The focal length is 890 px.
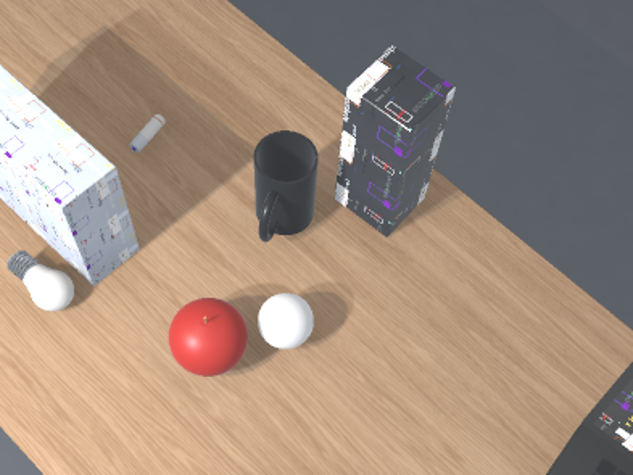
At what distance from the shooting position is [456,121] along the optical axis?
2.125 metres

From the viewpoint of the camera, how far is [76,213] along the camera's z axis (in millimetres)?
825

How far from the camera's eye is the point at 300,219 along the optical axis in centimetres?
95.9

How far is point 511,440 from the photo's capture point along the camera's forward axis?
0.875 meters

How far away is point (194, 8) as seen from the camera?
1.134m

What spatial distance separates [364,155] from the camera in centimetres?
89.5
